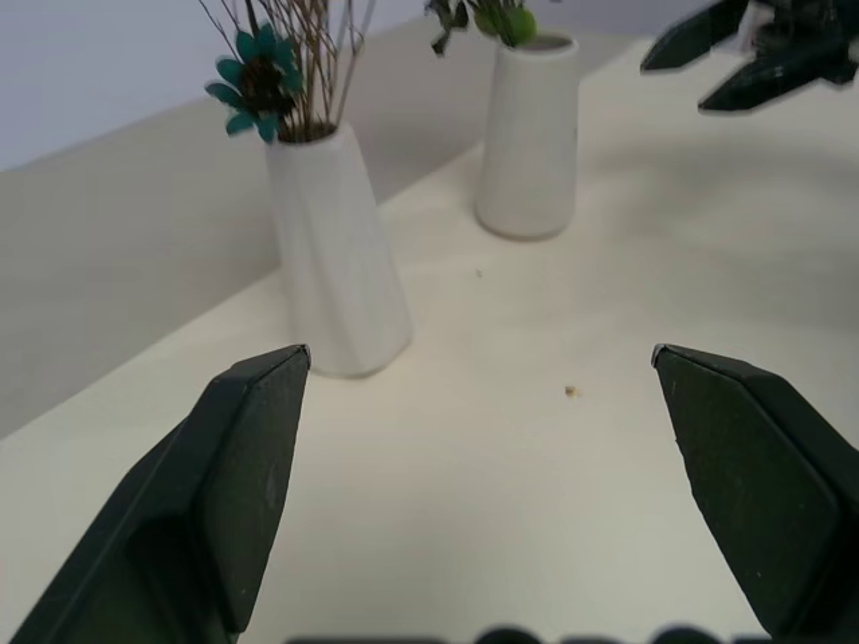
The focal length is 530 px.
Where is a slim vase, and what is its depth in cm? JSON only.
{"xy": [346, 309], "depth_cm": 29.9}
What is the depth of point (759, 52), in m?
0.29
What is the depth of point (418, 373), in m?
0.33
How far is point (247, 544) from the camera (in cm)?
7.1
